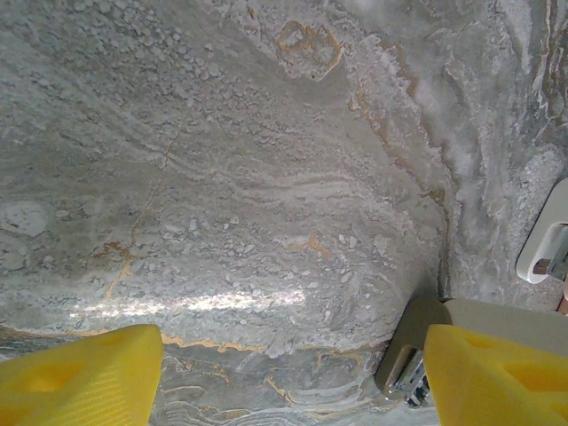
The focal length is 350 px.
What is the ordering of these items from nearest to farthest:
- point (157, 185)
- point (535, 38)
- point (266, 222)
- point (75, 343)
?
point (75, 343) < point (157, 185) < point (266, 222) < point (535, 38)

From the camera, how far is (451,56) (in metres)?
0.130

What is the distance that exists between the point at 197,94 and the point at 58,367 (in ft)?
0.244

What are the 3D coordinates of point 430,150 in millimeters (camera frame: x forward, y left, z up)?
(143, -59, 26)

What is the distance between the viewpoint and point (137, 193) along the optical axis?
0.102 meters

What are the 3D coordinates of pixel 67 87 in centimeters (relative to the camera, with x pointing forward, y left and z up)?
(8.6, 5.5, 3.1)

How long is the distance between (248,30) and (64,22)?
0.046m

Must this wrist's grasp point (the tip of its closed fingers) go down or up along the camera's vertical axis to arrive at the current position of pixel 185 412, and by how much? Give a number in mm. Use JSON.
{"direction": "down", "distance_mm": 46}

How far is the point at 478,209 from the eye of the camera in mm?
170

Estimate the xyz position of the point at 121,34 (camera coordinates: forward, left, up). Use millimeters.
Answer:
(86, 42, 45)

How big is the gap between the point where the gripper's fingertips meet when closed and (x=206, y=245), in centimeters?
4.5

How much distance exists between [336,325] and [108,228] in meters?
0.105

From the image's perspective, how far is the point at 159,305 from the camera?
11.8 cm

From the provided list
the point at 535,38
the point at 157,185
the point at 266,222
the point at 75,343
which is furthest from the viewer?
the point at 535,38

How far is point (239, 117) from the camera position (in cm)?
10.6

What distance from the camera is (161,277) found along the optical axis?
115mm

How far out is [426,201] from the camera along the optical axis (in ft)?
0.501

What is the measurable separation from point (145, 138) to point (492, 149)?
0.147m

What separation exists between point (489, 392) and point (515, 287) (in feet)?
0.596

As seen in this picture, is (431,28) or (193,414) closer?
(431,28)

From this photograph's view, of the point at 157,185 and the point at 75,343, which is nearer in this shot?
the point at 75,343

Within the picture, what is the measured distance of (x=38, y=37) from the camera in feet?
0.264

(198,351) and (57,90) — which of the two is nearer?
(57,90)

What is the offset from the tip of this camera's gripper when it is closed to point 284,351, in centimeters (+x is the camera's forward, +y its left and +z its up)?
(5.8, 0.3, -2.5)

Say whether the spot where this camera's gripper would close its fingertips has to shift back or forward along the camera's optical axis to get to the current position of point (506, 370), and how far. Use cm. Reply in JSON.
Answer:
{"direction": "back", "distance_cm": 2.7}

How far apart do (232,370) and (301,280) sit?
0.047m

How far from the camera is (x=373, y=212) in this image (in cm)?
14.3
